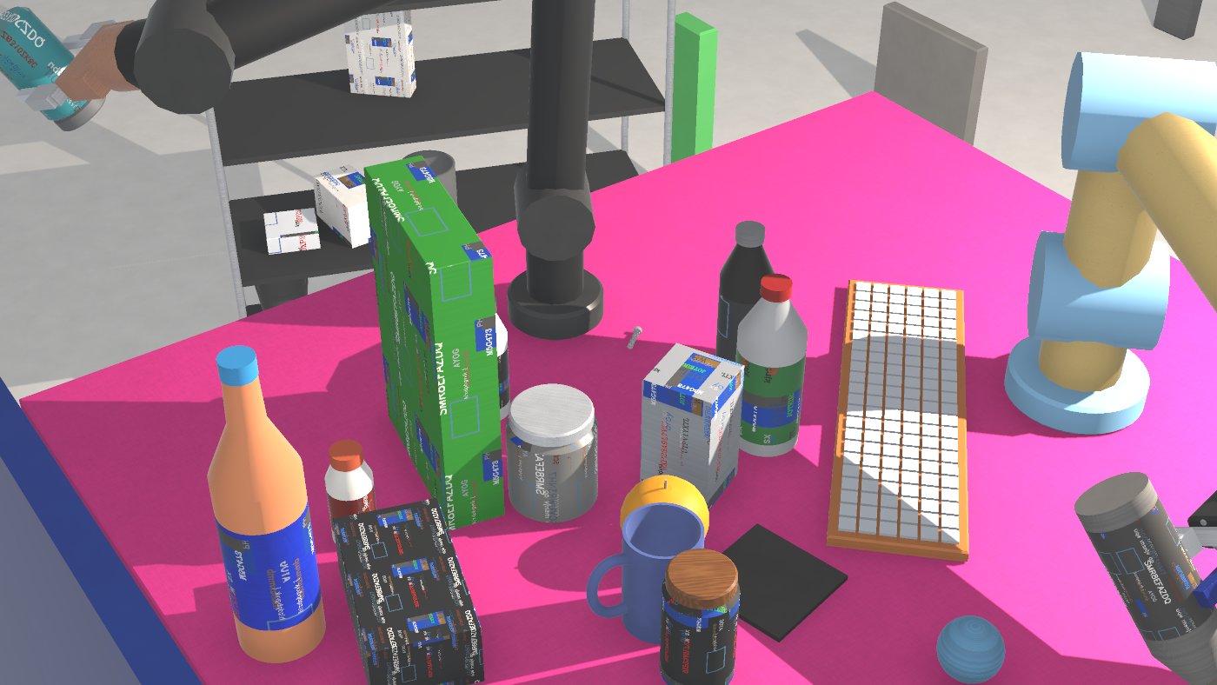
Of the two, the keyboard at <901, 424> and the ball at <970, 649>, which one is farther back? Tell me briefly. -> the keyboard
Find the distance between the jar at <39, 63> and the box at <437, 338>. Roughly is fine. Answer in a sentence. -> It's about 0.5 metres.
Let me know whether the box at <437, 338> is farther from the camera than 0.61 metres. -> yes
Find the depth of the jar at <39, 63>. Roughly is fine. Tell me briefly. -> Depth: 1.5 metres.
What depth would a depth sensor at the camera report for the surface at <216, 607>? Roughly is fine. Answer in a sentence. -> I'd say 1.4 metres.
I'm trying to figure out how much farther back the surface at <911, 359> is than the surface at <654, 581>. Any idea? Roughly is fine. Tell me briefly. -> Approximately 0.4 metres.
